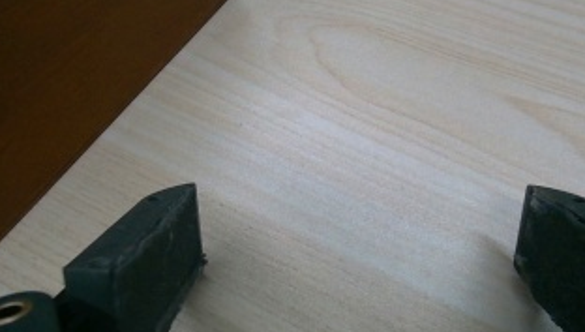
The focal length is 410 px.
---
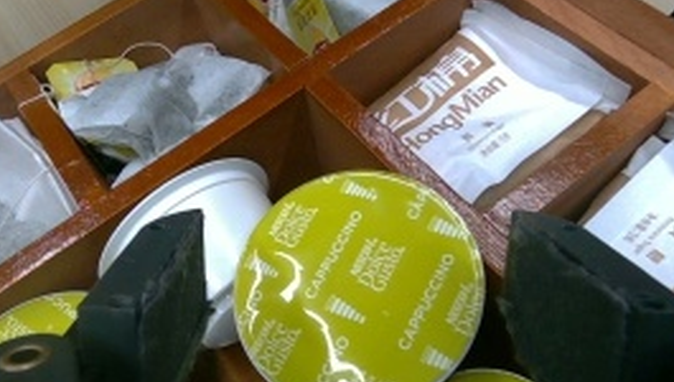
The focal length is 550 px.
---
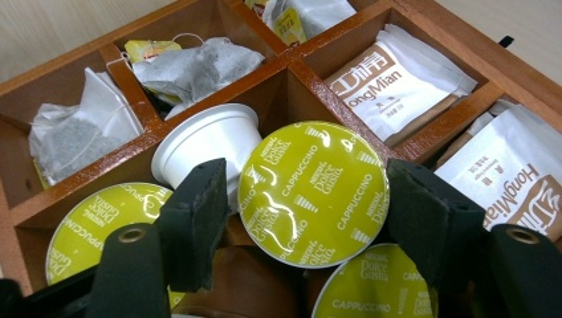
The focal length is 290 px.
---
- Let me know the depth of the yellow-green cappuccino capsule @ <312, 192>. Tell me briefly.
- Roughly 100 millimetres from the viewpoint.
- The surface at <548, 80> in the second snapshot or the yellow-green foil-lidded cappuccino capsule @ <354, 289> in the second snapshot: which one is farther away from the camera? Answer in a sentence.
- It would be the surface at <548, 80> in the second snapshot.
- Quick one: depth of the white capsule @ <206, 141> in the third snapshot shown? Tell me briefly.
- Around 110 millimetres.
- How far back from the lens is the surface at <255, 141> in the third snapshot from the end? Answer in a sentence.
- It's 123 millimetres away.
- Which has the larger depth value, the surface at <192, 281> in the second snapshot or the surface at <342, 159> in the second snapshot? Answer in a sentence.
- That's the surface at <342, 159> in the second snapshot.
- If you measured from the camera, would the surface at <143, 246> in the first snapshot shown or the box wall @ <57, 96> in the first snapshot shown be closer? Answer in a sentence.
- That's the surface at <143, 246> in the first snapshot shown.
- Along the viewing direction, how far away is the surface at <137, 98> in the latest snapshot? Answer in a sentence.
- The surface at <137, 98> in the latest snapshot sits about 122 millimetres away.
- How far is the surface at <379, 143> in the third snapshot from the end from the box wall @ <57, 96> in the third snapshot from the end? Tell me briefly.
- About 88 millimetres.
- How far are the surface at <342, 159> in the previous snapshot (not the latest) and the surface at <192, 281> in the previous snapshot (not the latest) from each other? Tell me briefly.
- Somewhere around 74 millimetres.
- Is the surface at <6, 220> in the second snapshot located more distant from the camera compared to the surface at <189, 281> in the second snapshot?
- Yep
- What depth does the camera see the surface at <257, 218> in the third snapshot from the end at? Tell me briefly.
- 110 millimetres from the camera.
